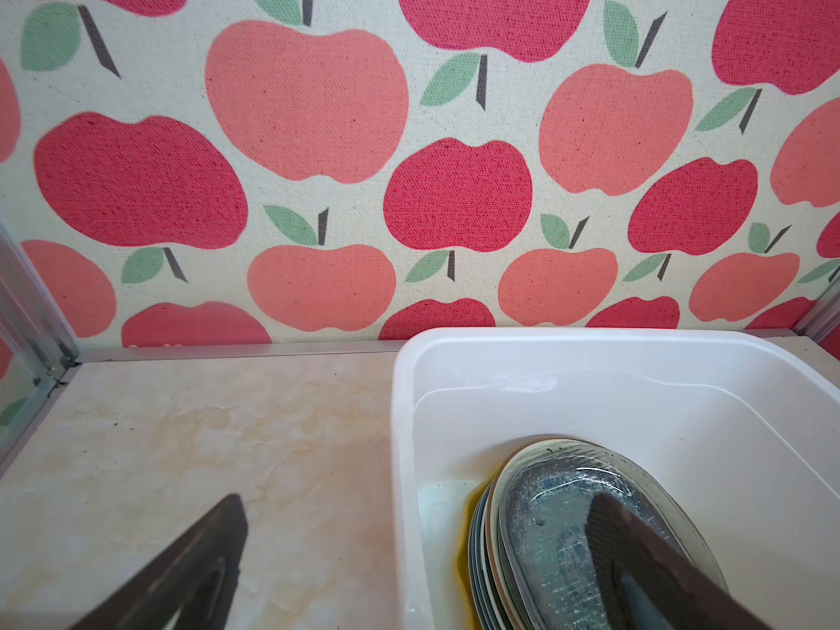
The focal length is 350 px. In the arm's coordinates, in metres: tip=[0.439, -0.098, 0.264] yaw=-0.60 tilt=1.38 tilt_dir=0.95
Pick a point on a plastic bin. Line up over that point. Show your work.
Plastic bin: at (801, 489)
Going straight down, the gripper lands at: (399, 598)
Error right in the image ≈ 0.304 m
Error up in the image ≈ 0.088 m
Image right, in the arm's axes = (cos(yaw), sin(yaw)) = (cos(-0.60), sin(-0.60)) = (0.825, -0.565)
Image up, in the arm's axes = (-sin(yaw), cos(yaw)) = (0.565, 0.825)
Move = error right · image right + error up · image up = 0.304 · (0.825, -0.565) + 0.088 · (0.565, 0.825) = (0.301, -0.099) m
Target = tip + move = (0.439, -0.098) + (0.301, -0.099) = (0.740, -0.197) m
Length of the move = √(0.301² + (-0.099)²) = 0.317 m
Already lined up (within 0.02 m)? 0.317 ≥ 0.02, so no
